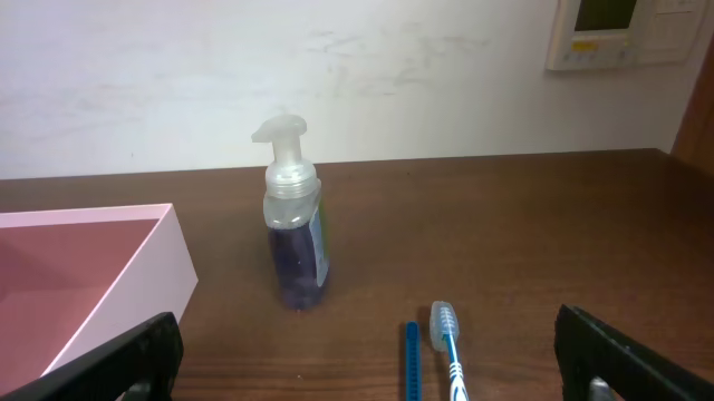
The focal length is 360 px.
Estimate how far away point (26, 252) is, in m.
0.337
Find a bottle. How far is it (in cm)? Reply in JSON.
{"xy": [293, 212], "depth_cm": 28.6}
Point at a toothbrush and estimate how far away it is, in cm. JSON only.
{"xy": [442, 321], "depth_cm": 28.7}
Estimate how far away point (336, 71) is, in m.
0.557
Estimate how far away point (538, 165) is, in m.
0.587
